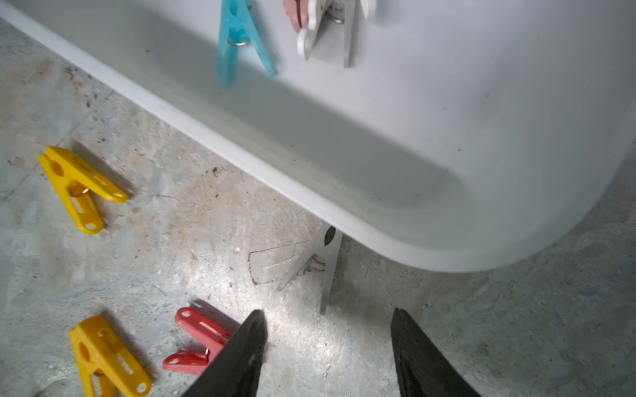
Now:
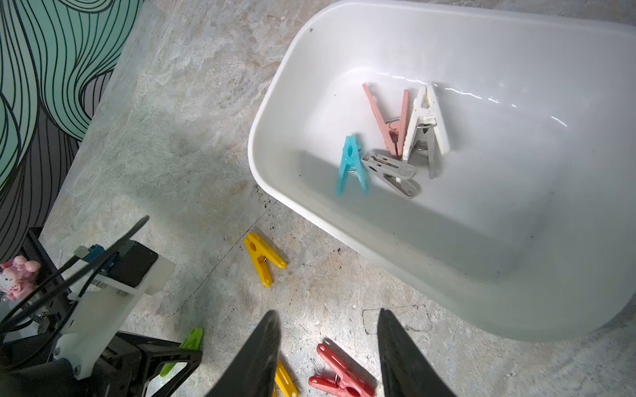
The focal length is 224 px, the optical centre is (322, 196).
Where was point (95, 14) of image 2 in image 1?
out of view
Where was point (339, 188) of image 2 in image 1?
[215, 73]
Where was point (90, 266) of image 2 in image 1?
moved
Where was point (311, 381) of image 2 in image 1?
[168, 363]
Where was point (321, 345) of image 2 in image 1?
[185, 309]
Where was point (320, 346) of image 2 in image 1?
[183, 312]
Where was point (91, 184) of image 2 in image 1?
out of view
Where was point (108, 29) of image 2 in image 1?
out of view
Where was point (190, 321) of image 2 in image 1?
out of view
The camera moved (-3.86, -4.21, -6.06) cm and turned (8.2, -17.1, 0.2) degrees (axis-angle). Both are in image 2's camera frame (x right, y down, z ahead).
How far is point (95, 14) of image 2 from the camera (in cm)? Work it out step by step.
Match in image 1: out of view, so can't triangulate
Estimated depth ≈ 43.7 cm
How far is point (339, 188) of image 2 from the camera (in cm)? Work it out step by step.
Match in image 1: (215, 73)
Lens distortion: small, but non-square pixels can throw off triangulation
Estimated depth ≈ 22.1 cm
